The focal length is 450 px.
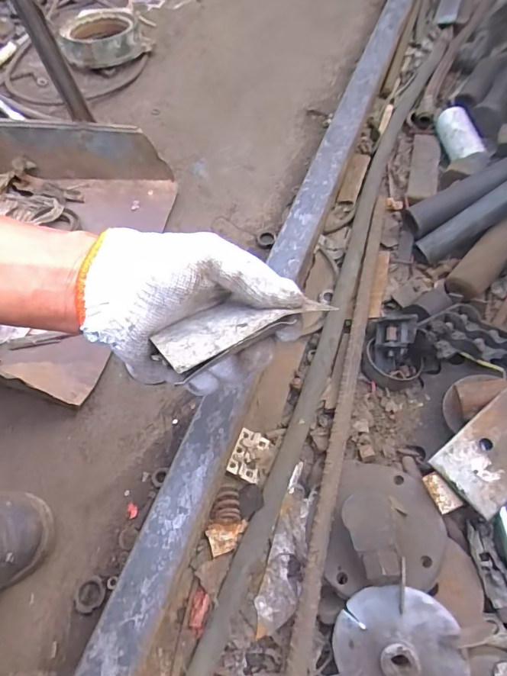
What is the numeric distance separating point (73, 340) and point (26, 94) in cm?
51.7

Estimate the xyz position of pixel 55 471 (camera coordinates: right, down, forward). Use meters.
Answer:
(-0.202, 0.137, 0.458)

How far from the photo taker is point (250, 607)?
374mm

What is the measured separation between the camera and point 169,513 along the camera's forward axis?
34.1 centimetres

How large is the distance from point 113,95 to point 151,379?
1.803 ft

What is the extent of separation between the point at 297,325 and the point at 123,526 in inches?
10.60

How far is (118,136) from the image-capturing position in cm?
60.3

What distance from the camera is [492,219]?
0.512 metres

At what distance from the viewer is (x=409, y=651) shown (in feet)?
1.045

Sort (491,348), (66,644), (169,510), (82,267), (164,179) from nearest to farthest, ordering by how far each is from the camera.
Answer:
(82,267)
(169,510)
(66,644)
(491,348)
(164,179)

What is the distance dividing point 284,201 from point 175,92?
35.6 cm

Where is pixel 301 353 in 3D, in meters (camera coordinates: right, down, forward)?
(0.053, 0.017, 0.491)

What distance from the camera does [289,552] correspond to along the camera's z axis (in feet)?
1.287

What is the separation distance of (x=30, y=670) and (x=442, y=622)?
1.086ft

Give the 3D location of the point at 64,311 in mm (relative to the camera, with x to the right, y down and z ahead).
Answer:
(-118, -16, 281)

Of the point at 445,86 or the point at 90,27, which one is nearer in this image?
the point at 445,86

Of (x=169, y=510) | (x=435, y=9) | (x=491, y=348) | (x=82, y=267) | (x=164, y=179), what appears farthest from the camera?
(x=435, y=9)

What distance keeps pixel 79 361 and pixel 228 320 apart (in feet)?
0.984

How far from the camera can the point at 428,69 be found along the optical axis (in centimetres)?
70.5

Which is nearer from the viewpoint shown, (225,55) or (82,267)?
(82,267)

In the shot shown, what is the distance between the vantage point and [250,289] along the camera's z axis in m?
0.273

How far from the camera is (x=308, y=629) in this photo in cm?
33.5

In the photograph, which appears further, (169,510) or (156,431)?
(156,431)
